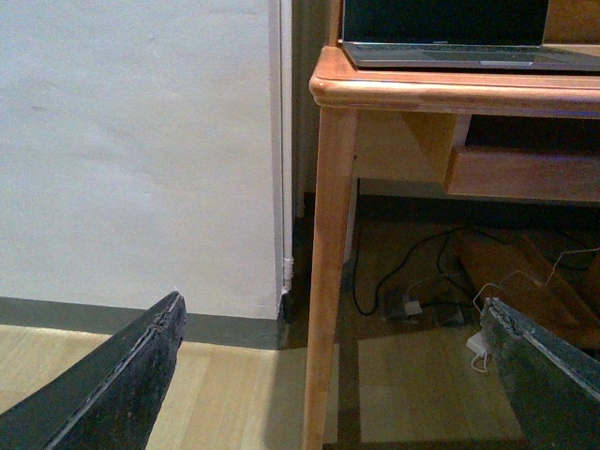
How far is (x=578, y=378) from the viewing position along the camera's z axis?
71 millimetres

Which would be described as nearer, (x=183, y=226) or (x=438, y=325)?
(x=183, y=226)

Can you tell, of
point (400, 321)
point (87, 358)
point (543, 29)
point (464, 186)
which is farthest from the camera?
point (400, 321)

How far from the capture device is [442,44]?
21.33 inches

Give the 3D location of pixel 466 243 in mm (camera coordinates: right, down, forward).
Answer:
(590, 46, 1319)

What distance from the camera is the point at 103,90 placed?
0.656 metres

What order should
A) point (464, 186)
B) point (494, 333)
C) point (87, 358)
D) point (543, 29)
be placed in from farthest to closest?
point (543, 29), point (464, 186), point (494, 333), point (87, 358)

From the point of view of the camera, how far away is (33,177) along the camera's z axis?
2.487 ft

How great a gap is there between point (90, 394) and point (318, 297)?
0.444 m

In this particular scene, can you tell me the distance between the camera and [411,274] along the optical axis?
127.9 cm

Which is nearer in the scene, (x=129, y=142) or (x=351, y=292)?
(x=129, y=142)

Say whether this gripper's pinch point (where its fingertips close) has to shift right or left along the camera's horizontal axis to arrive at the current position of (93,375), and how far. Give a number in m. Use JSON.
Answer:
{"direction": "left", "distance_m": 0.047}

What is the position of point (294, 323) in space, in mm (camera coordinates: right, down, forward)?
(-14, 269, 1075)

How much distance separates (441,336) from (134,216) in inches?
33.52

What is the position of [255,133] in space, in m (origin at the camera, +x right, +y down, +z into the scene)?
(-0.081, -0.177, 0.686)

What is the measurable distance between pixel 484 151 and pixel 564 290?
3.101 feet

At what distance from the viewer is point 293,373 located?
0.935m

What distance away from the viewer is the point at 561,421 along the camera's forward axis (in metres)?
0.076

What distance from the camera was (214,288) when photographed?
0.892m

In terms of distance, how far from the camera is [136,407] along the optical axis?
0.077 m

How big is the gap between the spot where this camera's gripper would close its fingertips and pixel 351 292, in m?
1.120

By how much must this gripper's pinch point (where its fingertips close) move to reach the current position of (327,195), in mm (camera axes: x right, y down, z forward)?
(22, -60, 313)

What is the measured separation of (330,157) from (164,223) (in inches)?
20.57

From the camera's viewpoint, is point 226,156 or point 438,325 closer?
point 226,156

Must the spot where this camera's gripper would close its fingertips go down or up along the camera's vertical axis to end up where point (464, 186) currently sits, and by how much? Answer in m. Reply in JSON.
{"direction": "up", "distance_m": 0.065}

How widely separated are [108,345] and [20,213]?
929 mm

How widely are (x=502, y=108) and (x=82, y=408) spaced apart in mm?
372
